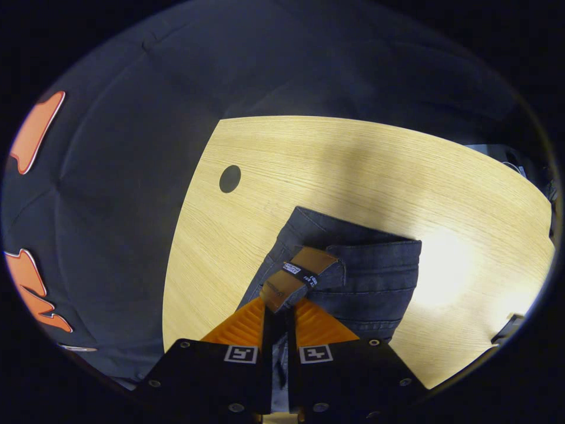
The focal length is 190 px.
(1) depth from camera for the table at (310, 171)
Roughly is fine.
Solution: 25 centimetres
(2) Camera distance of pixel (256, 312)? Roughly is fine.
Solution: 10 centimetres
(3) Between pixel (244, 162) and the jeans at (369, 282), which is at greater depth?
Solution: pixel (244, 162)
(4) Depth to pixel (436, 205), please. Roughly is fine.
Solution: 16 centimetres
